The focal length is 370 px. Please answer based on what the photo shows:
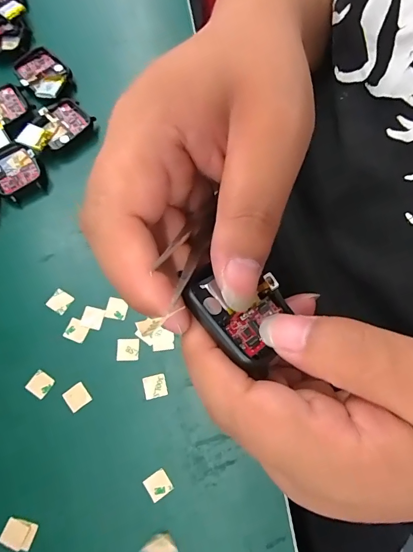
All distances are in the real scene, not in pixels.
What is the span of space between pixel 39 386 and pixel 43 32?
0.31 meters

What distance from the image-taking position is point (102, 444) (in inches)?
9.73

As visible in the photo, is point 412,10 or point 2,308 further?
point 2,308

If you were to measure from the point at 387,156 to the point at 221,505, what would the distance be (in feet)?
0.77

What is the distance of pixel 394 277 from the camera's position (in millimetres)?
205

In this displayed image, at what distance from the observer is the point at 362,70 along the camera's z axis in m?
0.21

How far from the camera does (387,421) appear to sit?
0.369ft

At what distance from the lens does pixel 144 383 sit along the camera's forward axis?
0.26 metres

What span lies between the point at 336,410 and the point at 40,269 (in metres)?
0.25

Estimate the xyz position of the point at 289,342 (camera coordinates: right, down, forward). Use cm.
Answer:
(3.0, 2.4, 12.7)

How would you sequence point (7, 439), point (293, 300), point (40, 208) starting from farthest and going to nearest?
point (40, 208)
point (7, 439)
point (293, 300)

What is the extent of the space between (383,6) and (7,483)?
0.35 metres

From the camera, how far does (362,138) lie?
0.22 meters

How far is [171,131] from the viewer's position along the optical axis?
0.421ft

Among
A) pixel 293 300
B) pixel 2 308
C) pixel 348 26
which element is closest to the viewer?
pixel 293 300

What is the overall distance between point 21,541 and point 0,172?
0.869ft

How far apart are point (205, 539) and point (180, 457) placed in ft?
0.17

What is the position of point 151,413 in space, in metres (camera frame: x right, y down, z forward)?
(-0.037, 0.095, 0.251)

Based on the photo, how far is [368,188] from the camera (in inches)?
8.52

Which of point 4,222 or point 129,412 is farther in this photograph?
point 4,222

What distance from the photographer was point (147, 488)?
234mm

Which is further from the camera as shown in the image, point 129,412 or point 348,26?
point 129,412

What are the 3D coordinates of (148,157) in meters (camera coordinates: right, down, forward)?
(-0.018, -0.037, 0.124)
